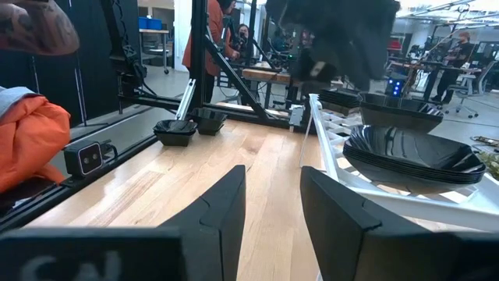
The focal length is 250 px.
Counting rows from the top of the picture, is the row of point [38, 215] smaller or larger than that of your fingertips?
Larger
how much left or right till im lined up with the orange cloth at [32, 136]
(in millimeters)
Left 347 mm
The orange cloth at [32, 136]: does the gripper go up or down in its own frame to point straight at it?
Down
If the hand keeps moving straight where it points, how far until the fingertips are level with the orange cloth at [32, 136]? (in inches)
10.5 in
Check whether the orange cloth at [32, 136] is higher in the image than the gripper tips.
Yes
